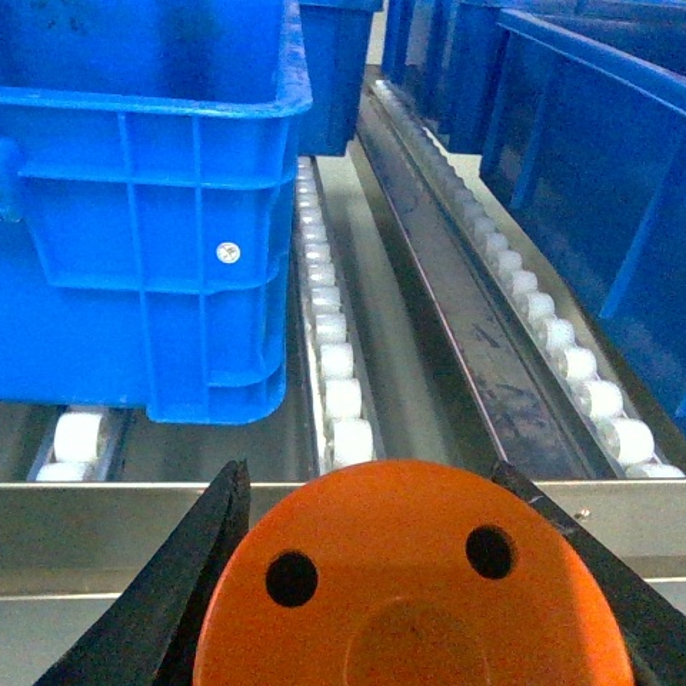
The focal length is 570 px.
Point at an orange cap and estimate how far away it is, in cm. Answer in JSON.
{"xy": [406, 572], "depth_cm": 6.4}
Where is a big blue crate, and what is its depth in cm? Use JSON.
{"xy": [57, 160], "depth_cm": 21.2}
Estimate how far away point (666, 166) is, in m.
0.353
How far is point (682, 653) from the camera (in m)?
0.063
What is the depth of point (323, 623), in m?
0.062
